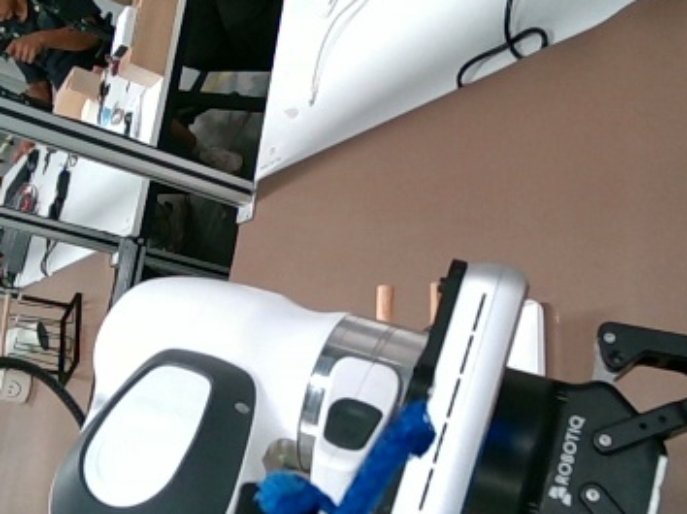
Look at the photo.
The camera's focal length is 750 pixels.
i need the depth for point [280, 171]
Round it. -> approximately 1.23 m
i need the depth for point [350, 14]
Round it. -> approximately 1.17 m
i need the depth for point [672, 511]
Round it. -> approximately 0.55 m
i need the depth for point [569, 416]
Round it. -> approximately 0.32 m
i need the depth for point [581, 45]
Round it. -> approximately 0.75 m
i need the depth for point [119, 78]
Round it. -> approximately 2.30 m
